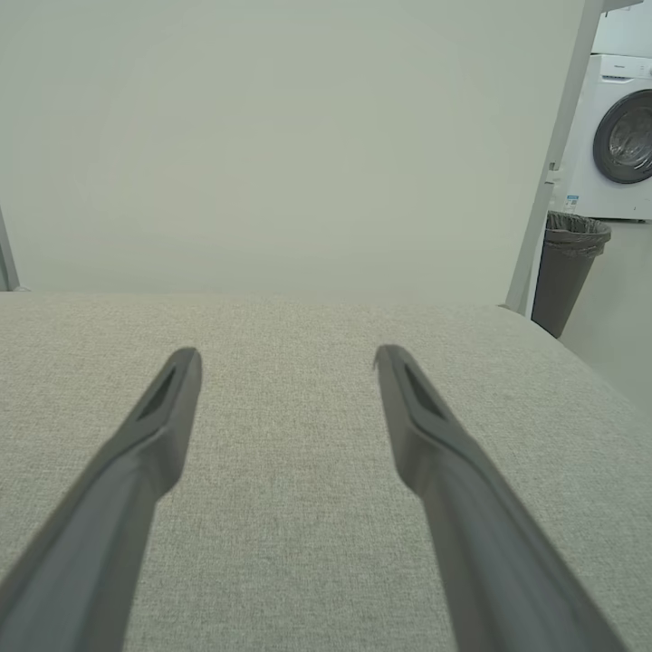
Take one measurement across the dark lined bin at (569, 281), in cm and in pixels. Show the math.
True size: about 32.9 cm
Edge pixels: (562, 331), (580, 216)
Size in pixels = sqrt((580 - 562)^2 + (331 - 216)^2) = 116 px
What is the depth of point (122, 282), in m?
0.827
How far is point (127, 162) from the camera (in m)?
0.731
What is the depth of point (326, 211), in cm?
75.8
